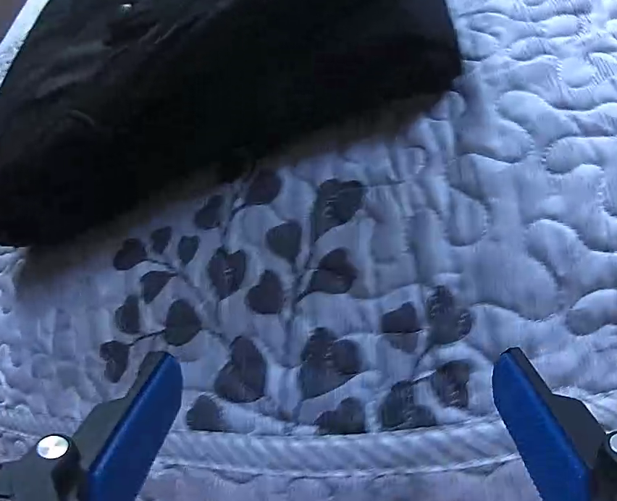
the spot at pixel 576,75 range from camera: 168 millimeters
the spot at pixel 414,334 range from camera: 163 millimeters
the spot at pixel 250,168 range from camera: 228 millimeters
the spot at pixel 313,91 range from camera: 196 millimeters
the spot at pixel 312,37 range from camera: 181 millimeters
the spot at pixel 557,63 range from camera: 174 millimeters
